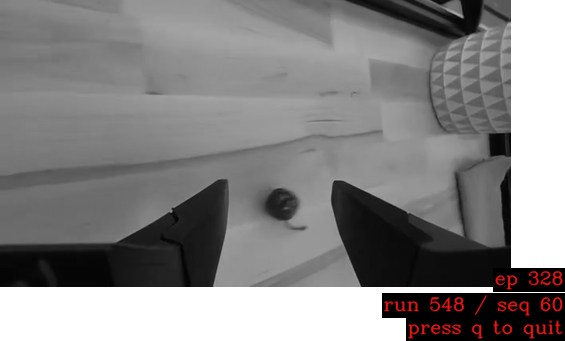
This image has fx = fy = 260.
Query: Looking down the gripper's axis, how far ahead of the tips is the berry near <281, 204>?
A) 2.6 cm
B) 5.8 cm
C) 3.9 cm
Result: B
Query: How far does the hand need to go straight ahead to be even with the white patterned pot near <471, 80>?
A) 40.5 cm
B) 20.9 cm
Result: B
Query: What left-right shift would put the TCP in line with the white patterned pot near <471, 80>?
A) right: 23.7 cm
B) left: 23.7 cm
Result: A
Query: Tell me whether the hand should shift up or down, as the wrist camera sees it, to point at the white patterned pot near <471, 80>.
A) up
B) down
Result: A
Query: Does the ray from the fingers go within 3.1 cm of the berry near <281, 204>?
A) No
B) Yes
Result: A
